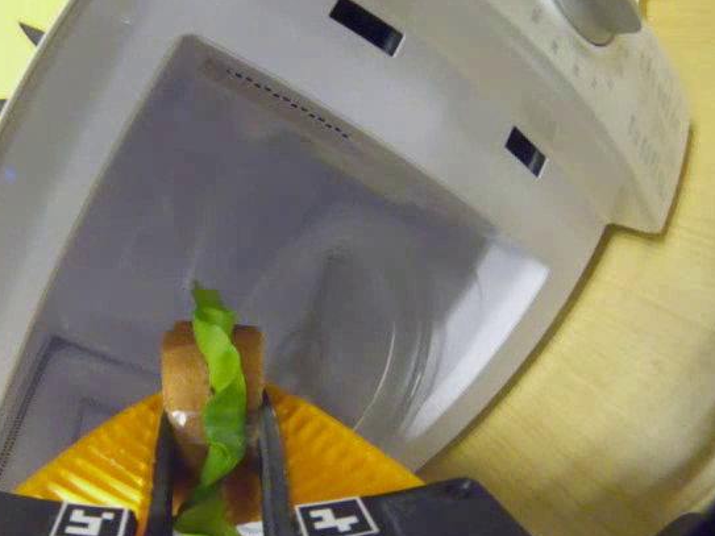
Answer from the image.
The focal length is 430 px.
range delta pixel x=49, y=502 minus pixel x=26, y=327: -3cm.
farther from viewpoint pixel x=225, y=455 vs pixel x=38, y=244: Pixel x=225, y=455.
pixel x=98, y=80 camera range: 7cm.
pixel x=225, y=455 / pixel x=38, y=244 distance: 8cm.
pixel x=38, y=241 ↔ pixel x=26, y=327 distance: 3cm.
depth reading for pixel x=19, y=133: 6cm.
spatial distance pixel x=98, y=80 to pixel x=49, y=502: 10cm.
